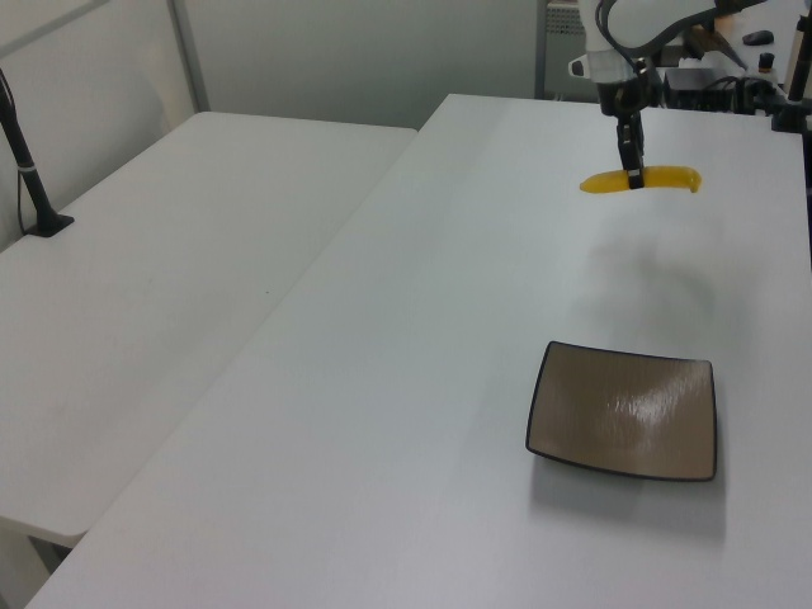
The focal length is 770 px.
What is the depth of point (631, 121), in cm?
116.9
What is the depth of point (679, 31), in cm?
97.5
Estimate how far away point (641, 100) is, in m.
1.16
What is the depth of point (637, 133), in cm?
119.2
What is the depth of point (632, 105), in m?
1.16
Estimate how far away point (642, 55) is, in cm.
101.8
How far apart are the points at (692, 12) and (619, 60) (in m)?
0.17
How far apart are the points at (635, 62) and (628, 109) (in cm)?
7.0
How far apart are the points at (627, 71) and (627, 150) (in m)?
0.12
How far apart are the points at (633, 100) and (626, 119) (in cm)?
3.0
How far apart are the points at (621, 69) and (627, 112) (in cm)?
6.8
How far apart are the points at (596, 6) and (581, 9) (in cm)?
3.0
